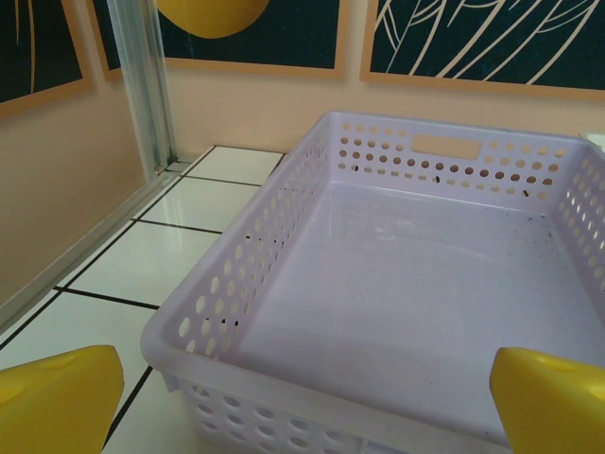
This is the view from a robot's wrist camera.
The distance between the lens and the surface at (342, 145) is 41.2 centimetres.
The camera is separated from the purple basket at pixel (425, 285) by 29.3 centimetres.
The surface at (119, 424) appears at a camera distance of 19.7 centimetres.
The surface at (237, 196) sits 40.6 centimetres from the camera.
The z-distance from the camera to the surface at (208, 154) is 49.5 centimetres.
